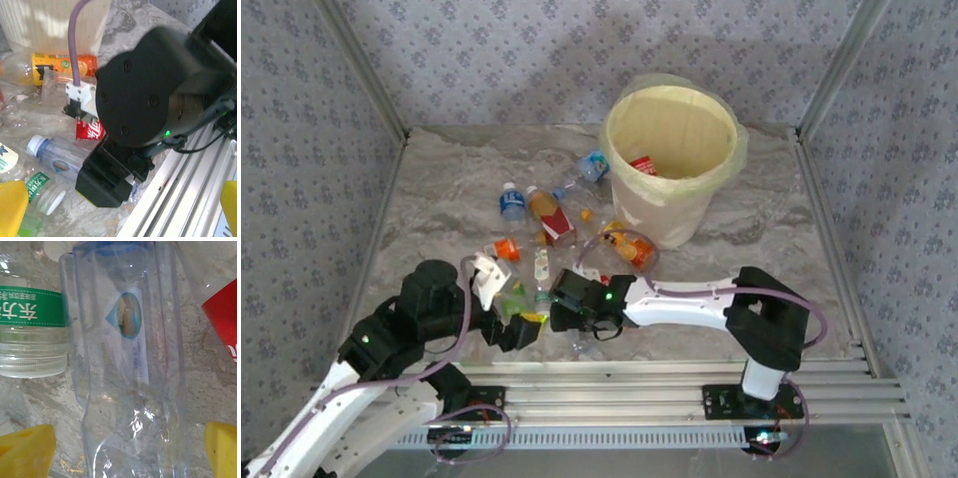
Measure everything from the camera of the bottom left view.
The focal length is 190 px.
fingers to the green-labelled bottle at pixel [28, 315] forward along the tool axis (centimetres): 3
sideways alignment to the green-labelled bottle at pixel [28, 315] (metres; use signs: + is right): -0.05
